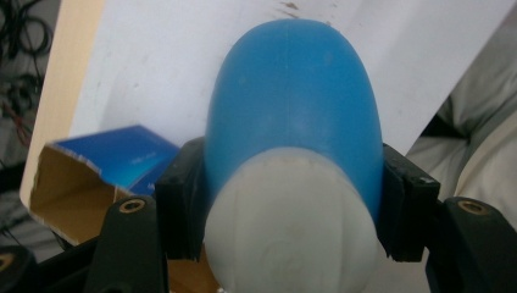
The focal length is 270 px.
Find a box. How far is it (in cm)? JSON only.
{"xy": [103, 167], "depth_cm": 29.7}
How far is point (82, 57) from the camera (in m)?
0.441
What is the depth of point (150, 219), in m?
0.067
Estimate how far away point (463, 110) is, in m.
0.475
